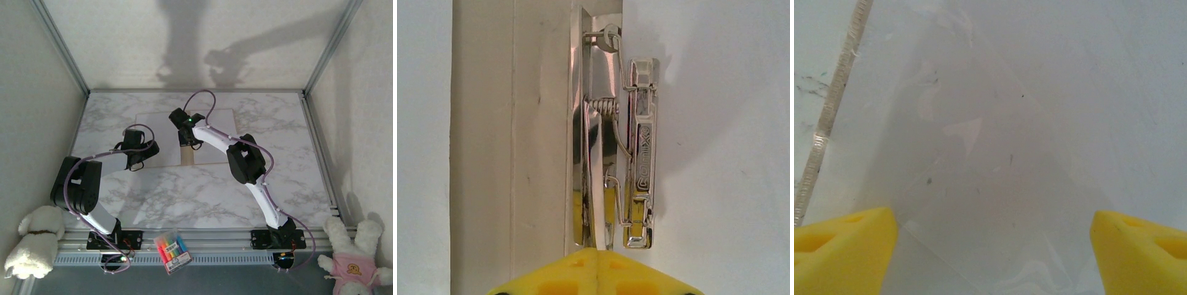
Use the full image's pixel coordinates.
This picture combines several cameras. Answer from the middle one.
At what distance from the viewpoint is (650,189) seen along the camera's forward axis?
0.324 ft

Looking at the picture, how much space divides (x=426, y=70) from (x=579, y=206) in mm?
71

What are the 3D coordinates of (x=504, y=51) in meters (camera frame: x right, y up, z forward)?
(-0.030, 0.032, 0.096)

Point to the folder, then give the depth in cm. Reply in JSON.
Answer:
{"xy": [511, 126], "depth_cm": 9.6}

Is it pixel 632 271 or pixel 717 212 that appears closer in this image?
pixel 632 271

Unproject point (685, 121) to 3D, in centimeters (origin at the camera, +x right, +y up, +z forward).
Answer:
(3.3, 0.9, 10.2)

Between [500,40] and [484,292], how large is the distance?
0.09m

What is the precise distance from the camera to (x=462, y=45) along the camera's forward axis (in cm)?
9.8

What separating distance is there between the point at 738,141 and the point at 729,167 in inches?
0.40

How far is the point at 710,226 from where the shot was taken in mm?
104

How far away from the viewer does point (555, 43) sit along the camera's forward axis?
0.314 ft

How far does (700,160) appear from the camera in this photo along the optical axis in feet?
0.34

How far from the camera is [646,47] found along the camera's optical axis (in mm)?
100

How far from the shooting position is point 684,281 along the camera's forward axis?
105mm

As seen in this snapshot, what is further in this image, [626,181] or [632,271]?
[626,181]

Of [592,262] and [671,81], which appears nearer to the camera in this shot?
[592,262]

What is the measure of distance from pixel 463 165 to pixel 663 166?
7.1 cm

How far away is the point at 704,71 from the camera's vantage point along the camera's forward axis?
102 mm
